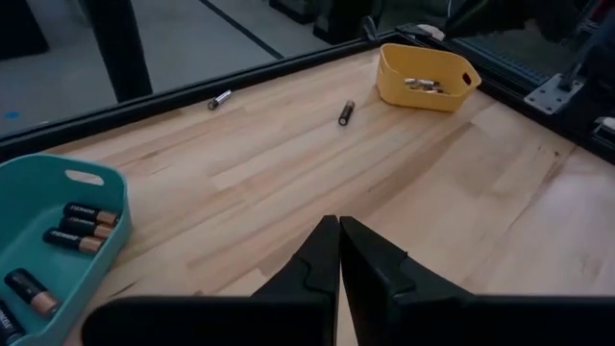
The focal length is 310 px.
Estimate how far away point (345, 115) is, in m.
0.45
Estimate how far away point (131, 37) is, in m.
1.08
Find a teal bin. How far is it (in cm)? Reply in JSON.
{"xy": [39, 187], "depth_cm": 27.1}
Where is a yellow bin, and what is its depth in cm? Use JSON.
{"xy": [408, 61], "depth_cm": 53.5}
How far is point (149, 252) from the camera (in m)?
0.28
